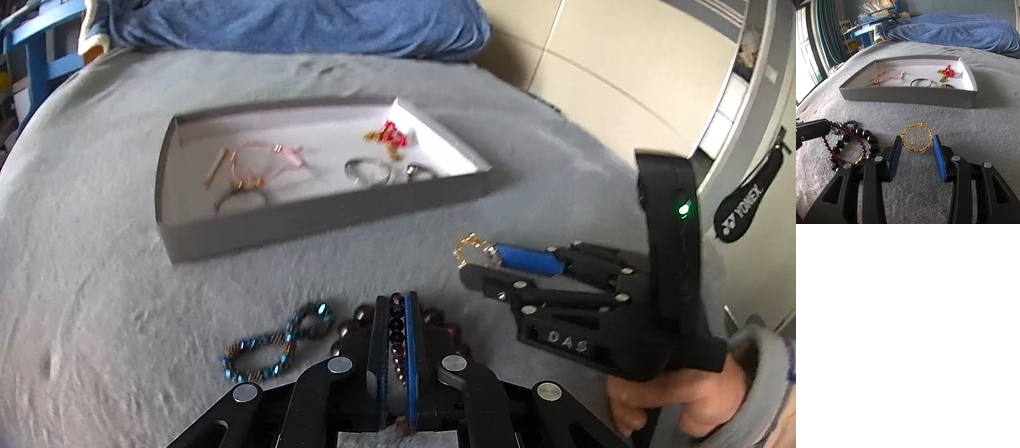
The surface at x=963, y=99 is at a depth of 5.9 inches.
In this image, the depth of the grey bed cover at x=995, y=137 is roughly 4.4 inches.
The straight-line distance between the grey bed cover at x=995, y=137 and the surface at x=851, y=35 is 76.0 inches.
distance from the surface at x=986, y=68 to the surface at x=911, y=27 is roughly 31.6 inches
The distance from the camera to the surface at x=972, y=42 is 22.2 inches.
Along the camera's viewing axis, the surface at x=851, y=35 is 46.1 inches out.
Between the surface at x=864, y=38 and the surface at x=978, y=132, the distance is 81.8 inches.
